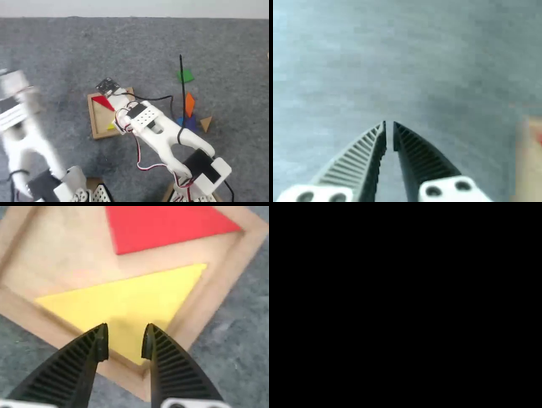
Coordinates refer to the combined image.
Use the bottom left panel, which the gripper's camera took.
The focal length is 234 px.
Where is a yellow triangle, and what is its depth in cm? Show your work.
Pixel: (129, 299)
Endpoints: (120, 280), (138, 365)
Size in the image = √((138 − 120)² + (365 − 280)²) = 87 px
Real size ≈ 5.2 cm
Distance = focal length × real size / size in the image = 234 × 5.2 / 87 = 14.0 cm
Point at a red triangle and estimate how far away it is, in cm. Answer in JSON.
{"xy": [160, 211], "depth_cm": 12.9}
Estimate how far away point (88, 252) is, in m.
0.135
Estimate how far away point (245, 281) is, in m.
0.139
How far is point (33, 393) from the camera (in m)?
0.080
